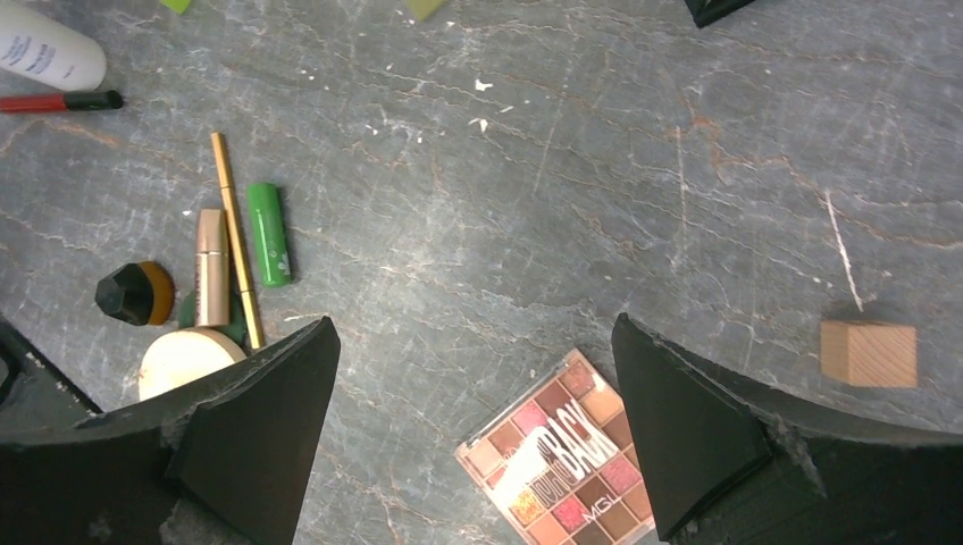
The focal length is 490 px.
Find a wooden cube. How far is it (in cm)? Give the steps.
Pixel: (868, 351)
Endpoints: (868, 323), (868, 386)
Size in the image = 386 - 323 = 63 px
Actual size ~ 3.2 cm
Distance = focal length * actual size / size in the image = 490 * 3.2 / 63 = 24.9 cm
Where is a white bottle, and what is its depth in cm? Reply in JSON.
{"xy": [48, 53], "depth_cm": 32.5}
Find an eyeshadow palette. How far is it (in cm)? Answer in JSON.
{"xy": [550, 460], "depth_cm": 29.2}
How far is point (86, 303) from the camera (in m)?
0.366
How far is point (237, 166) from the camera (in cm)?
34.2
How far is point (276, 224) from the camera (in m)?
0.323
